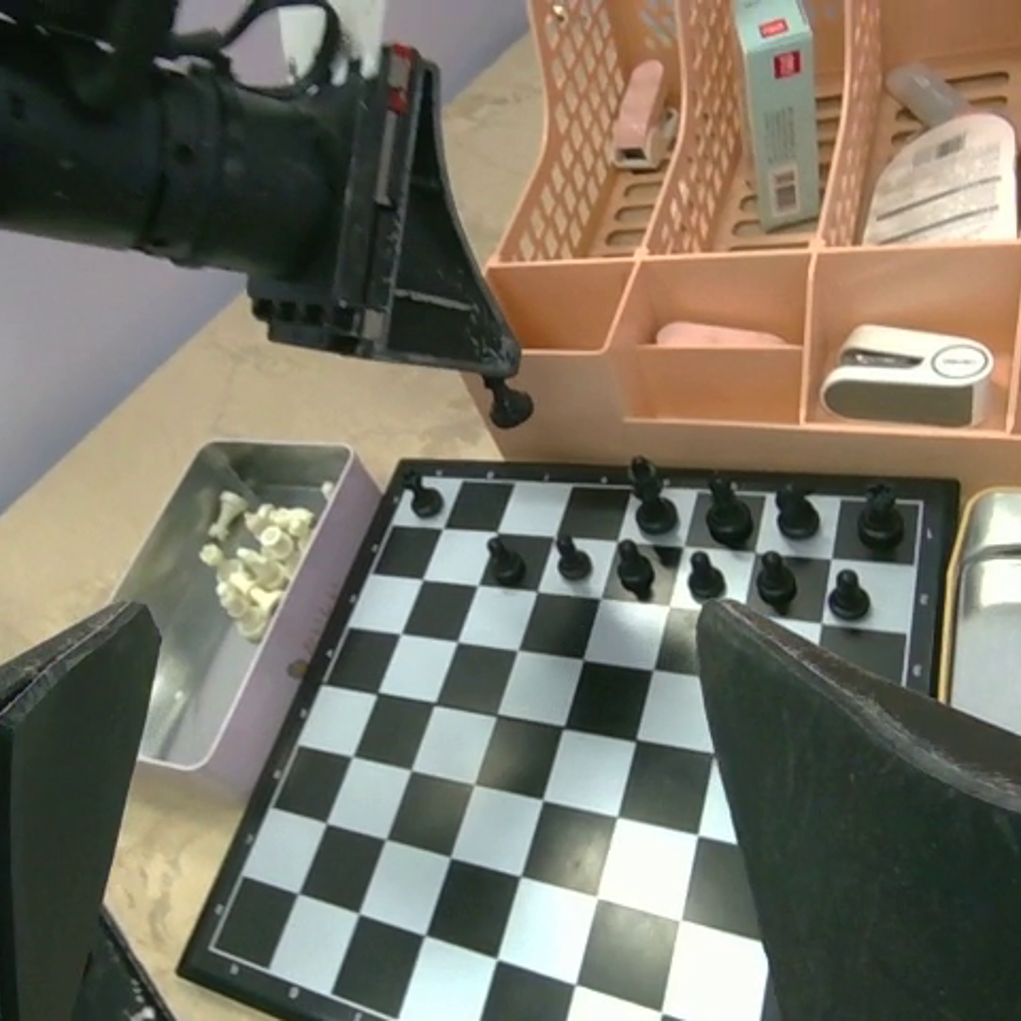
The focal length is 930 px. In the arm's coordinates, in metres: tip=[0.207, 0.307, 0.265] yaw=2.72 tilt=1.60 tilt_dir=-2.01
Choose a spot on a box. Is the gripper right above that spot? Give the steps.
Box: pixel (764, 54)
Spot straight below the gripper: (698, 986)
Offset right in the picture ≈ 0.127 m
Offset up in the picture ≈ 0.390 m
Picture right, in the arm's axes = (cos(yaw), sin(yaw)) = (cos(2.72), sin(2.72)) = (-0.912, 0.409)
Picture up, in the arm's axes = (-sin(yaw), cos(yaw)) = (-0.409, -0.912)
Move = offset right * picture right + offset up * picture up = 0.127 * (-0.912, 0.409) + 0.390 * (-0.409, -0.912) = (-0.275, -0.304) m
Goal = tip + move = (0.207, 0.307) + (-0.275, -0.304) = (-0.068, 0.003) m
Distance to move = sqrt((-0.275)^2 + (-0.304)^2) = 0.410 m
Lined up (within 0.02 m)? 0.410 >= 0.02, so no
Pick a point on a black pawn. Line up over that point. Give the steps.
Black pawn: pixel (851, 600)
Spot straight below the gripper: (698, 986)
Offset right in the picture ≈ 0.088 m
Offset up in the picture ≈ 0.131 m
Picture right, in the arm's axes = (cos(yaw), sin(yaw)) = (cos(2.72), sin(2.72)) = (-0.912, 0.409)
Picture up, in the arm's axes = (-sin(yaw), cos(yaw)) = (-0.409, -0.912)
Move = offset right * picture right + offset up * picture up = 0.088 * (-0.912, 0.409) + 0.131 * (-0.409, -0.912) = (-0.134, -0.083) m
Goal = tip + move = (0.207, 0.307) + (-0.134, -0.083) = (0.073, 0.224) m
Distance to move = sqrt((-0.134)^2 + (-0.083)^2) = 0.158 m
Lined up before moving (within 0.02 m)? 0.158 >= 0.02, so no
